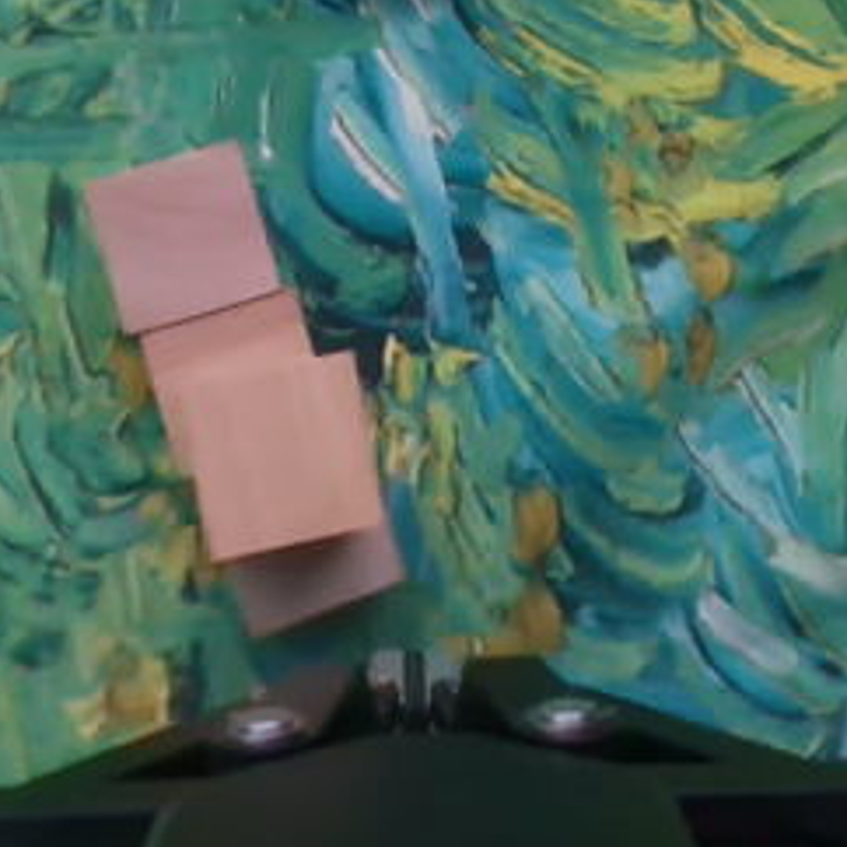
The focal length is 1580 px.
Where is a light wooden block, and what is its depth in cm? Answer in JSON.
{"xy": [267, 421], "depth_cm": 27.0}
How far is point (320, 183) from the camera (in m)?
0.329
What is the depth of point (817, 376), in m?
0.352
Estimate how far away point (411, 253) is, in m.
0.333
